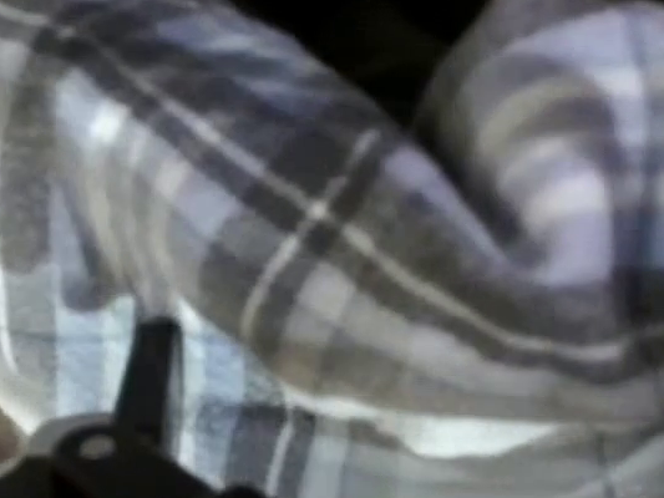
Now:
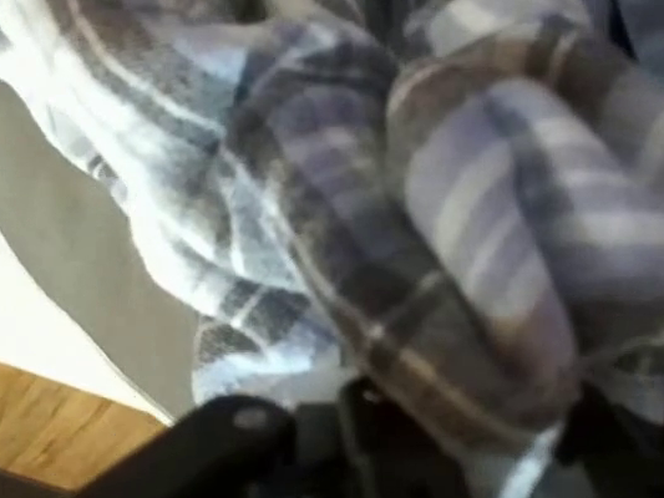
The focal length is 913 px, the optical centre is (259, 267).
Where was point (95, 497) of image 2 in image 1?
on the gripper
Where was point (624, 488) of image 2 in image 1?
on the gripper
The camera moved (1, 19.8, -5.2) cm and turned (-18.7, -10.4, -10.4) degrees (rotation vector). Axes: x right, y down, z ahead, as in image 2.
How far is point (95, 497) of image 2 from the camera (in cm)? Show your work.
In image 1: it moves with the camera, so can't triangulate
Depth ≈ 10.4 cm
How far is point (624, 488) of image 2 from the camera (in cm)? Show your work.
In image 1: it moves with the camera, so can't triangulate
Depth ≈ 9.9 cm
